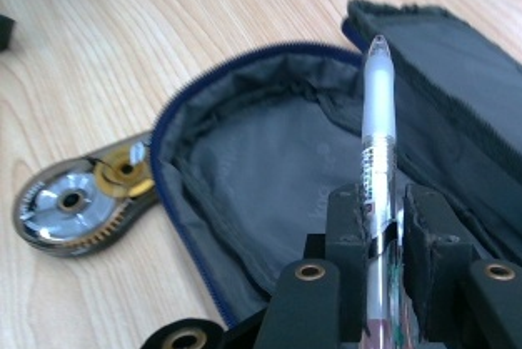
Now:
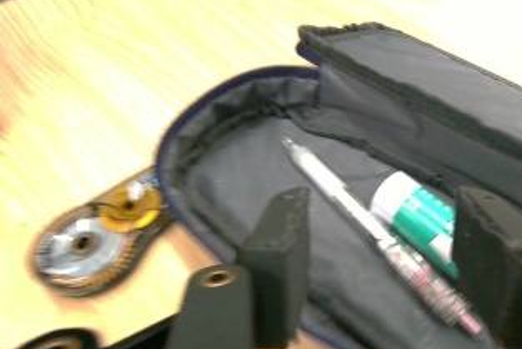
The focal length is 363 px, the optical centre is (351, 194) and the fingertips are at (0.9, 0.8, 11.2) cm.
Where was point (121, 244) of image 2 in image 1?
[110, 210]
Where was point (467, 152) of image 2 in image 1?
[509, 195]
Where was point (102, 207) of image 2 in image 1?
[99, 164]
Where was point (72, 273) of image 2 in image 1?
[55, 231]
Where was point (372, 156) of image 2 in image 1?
[399, 167]
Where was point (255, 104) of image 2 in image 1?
[285, 80]
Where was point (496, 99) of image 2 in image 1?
out of view
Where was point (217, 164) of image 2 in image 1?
[227, 142]
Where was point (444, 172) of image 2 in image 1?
[476, 208]
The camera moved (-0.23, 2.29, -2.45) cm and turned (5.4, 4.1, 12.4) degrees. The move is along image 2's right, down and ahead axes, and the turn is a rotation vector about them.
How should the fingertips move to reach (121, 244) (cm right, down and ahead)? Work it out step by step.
Match in image 1: (110, 210)
Lens distortion: small
With the camera's turn undone = (110, 210) rotated by (-5.4, -4.1, -12.4) degrees = (80, 304)
Disparity in y = 304 - 244 = 60 px
Pixels from centre = 304 - 194 = 110 px
Depth = (focal length × move down - pixels from centre × move ahead) / disparity = (363 × 2.29 - 110 × (-2.45)) / 60 = (831.27 - (-269.5)) / 60 = 1100.77 / 60 = 18.3 cm
Right of the camera = (x - centre x) × depth / focal length = (121 - 351) × 18.3 / 363 = -11.6 cm
Down from the camera = (y - centre y) × depth / focal length = (244 - 194) × 18.3 / 363 = 2.5 cm
From the fingertips = (right, down, depth) - fingertips = (-11.6, 2.5, 18.3) - (0.9, 0.8, 11.2) = (-12.5, 1.7, 7.1) cm
Is that point where the fingertips would close? no
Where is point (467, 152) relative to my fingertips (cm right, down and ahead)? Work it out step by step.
Match in image 1: (509, 195)
Lens distortion: small
With the camera's turn undone = (509, 195) rotated by (-5.4, -4.1, -12.4) degrees = (479, 198)
Disparity in y = 198 - 152 = 46 px
Pixels from centre = 198 - 194 = 4 px
Depth = (focal length × move down - pixels from centre × move ahead) / disparity = (363 × 2.29 - 4 × (-2.45)) / 46 = (831.27 - (-9.8)) / 46 = 841.07 / 46 = 18.3 cm
Right of the camera = (x - centre x) × depth / focal length = (467 - 351) × 18.3 / 363 = 5.8 cm
Down from the camera = (y - centre y) × depth / focal length = (152 - 194) × 18.3 / 363 = -2.1 cm
From the fingertips = (right, down, depth) - fingertips = (5.8, -2.1, 18.3) - (0.9, 0.8, 11.2) = (4.9, -2.9, 7.1) cm
Is that point where the fingertips would close? no
